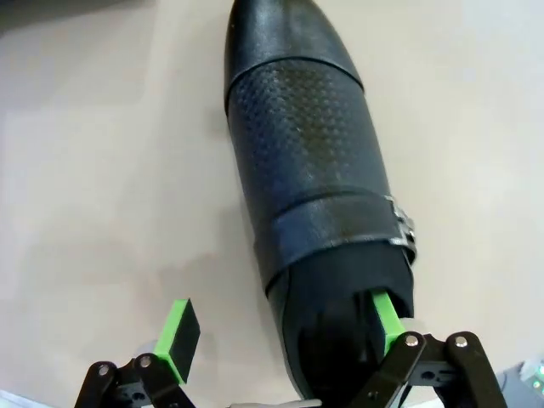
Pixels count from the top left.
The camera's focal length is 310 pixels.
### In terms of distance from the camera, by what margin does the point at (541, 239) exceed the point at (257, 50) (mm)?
111

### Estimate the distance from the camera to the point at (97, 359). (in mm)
205

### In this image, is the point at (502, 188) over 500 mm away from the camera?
Nope.

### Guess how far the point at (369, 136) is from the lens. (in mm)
139

